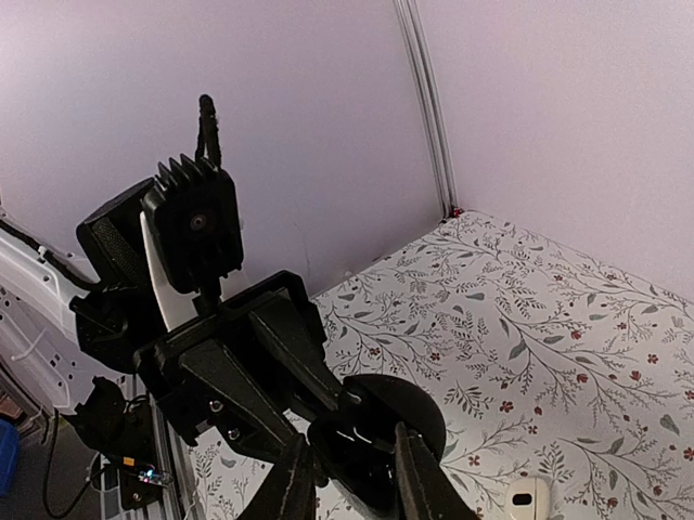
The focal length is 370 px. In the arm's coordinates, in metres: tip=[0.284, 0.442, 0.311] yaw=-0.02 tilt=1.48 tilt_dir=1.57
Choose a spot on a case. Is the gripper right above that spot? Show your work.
Case: pixel (363, 460)
Spot straight below the gripper: (371, 476)
Error right in the image ≈ -0.002 m
Error up in the image ≈ 0.007 m
Image right, in the arm's axes = (cos(yaw), sin(yaw)) = (cos(-0.02), sin(-0.02)) = (1.000, -0.020)
Image up, in the arm's axes = (-sin(yaw), cos(yaw)) = (0.020, 1.000)
Move = error right × image right + error up × image up = -0.002 × (1.000, -0.020) + 0.007 × (0.020, 1.000) = (-0.002, 0.007) m
New position = tip + move = (0.284, 0.442) + (-0.002, 0.007) = (0.282, 0.449) m
Distance to move = √((-0.002)² + 0.007²) = 0.007 m
Lined up (within 0.02 m)? 0.007 < 0.02, so yes
